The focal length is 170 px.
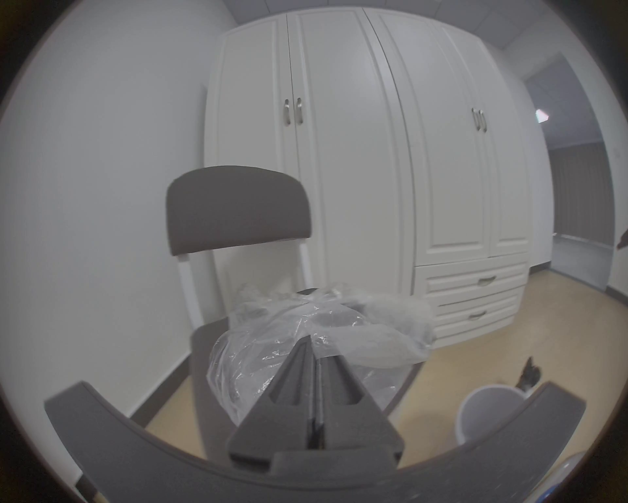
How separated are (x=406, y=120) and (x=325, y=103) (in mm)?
299

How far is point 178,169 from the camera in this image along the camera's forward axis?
59.6 cm

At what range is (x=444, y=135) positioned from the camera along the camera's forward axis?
0.464 metres

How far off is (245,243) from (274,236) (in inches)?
3.11

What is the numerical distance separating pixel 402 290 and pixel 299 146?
65.4 cm

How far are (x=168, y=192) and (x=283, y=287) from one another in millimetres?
491

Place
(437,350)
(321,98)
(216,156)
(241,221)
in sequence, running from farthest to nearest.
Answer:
1. (437,350)
2. (216,156)
3. (321,98)
4. (241,221)

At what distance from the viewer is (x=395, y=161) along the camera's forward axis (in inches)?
20.18

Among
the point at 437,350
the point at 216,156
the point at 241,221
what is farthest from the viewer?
the point at 437,350

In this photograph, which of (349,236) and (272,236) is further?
(349,236)

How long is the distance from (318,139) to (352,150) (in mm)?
124

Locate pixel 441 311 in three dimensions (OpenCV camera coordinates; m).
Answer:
(0.556, 0.259, 0.607)

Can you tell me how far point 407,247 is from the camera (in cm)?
57.0

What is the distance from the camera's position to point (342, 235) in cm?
58.6

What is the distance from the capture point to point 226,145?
0.555m

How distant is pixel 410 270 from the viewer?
585 mm

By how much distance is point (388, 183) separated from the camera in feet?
1.747

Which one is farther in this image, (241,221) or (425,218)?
(425,218)

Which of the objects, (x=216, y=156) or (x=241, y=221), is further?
(x=216, y=156)

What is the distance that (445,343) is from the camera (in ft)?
2.105

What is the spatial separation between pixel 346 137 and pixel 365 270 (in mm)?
479

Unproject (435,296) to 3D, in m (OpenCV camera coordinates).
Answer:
(0.500, 0.181, 0.592)

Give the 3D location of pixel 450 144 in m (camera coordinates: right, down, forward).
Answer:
(0.524, -0.415, 0.468)
